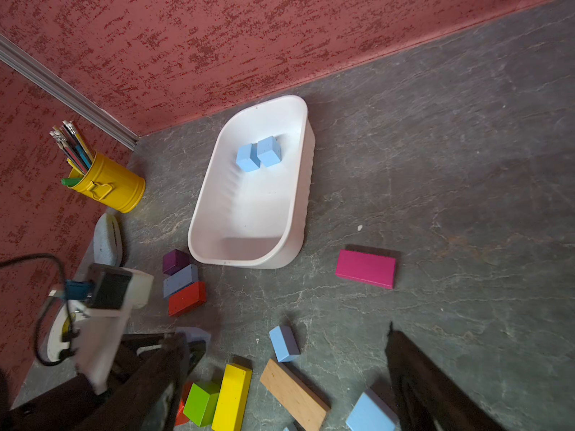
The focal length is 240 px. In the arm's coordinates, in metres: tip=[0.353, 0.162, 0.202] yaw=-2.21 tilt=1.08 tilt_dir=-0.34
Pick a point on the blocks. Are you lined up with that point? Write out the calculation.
Blocks: at (283, 342)
Spot straight below the gripper: (378, 360)
Offset right in the picture ≈ -0.089 m
Offset up in the picture ≈ 0.015 m
Picture right, in the arm's axes = (cos(yaw), sin(yaw)) = (cos(-2.21), sin(-2.21)) = (-0.597, -0.803)
Picture up, in the arm's axes = (-sin(yaw), cos(yaw)) = (0.803, -0.597)
Move = offset right × picture right + offset up × picture up = -0.089 × (-0.597, -0.803) + 0.015 × (0.803, -0.597) = (0.065, 0.063) m
Goal = tip + move = (0.353, 0.162) + (0.065, 0.063) = (0.418, 0.225) m
Distance to move = √(0.065² + 0.063²) = 0.091 m
Lined up (within 0.02 m)? 0.091 ≥ 0.02, so no
